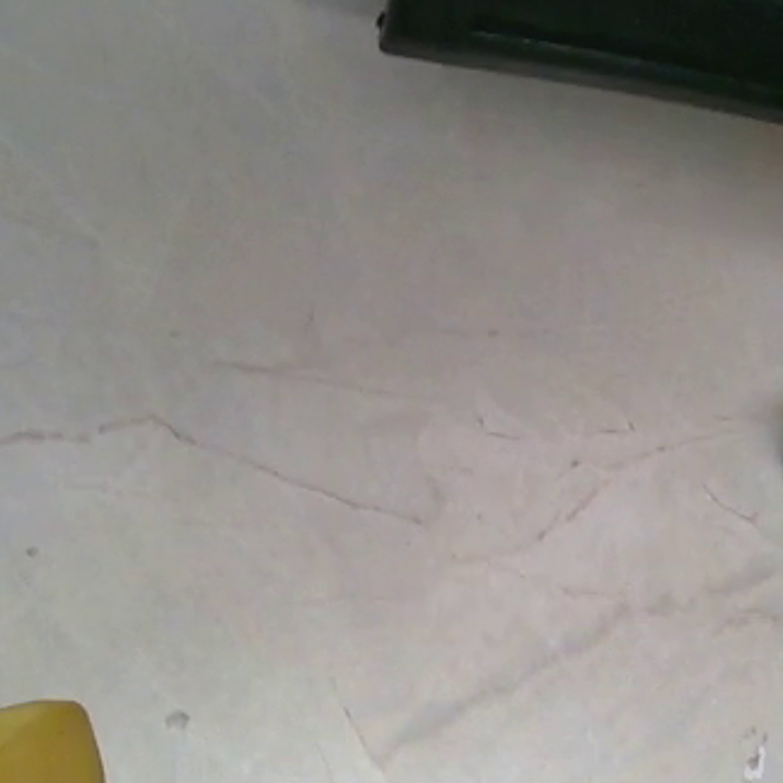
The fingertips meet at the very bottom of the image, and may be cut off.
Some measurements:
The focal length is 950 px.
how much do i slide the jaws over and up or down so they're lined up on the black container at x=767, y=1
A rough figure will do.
48 millimetres to the right, 61 millimetres up.
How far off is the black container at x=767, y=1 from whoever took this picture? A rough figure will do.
189 millimetres.
